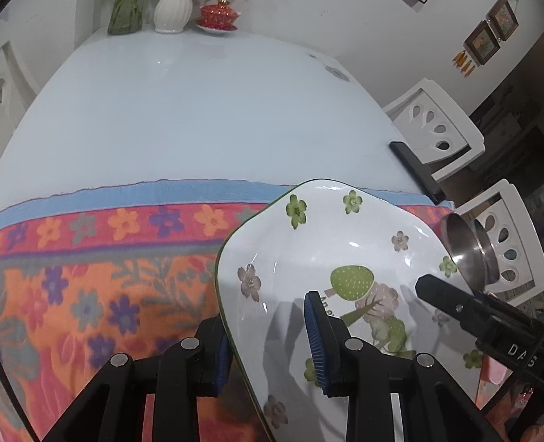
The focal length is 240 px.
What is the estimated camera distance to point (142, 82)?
0.916 ft

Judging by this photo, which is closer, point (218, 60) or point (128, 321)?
point (128, 321)

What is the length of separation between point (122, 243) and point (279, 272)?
12.3cm

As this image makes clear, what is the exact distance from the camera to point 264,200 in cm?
23.3

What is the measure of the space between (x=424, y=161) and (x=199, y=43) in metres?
0.737

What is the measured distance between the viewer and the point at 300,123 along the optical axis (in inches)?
13.71

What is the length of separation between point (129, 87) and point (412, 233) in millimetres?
395

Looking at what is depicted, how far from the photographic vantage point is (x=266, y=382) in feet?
0.268

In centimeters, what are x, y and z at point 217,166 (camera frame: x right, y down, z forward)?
(-5.5, -5.6, 23.8)

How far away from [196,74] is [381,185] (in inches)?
13.70

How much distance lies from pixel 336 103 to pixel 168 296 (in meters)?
0.478

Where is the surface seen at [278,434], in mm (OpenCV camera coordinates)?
(3, 82, 66)

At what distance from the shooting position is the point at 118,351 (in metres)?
0.120

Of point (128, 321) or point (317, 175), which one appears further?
point (317, 175)

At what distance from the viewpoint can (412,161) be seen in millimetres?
435

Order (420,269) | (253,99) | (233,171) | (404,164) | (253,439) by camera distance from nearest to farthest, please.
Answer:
(253,439)
(420,269)
(233,171)
(253,99)
(404,164)

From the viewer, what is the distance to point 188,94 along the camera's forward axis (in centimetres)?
29.2

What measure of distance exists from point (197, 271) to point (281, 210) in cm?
8.1

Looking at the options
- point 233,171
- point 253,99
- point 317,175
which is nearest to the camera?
point 233,171

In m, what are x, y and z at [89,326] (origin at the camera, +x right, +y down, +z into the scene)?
(-0.127, 0.070, 0.118)

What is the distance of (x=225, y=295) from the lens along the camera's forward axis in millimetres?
94

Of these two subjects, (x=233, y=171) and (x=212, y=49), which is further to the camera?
(x=212, y=49)

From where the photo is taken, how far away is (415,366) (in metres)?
0.060
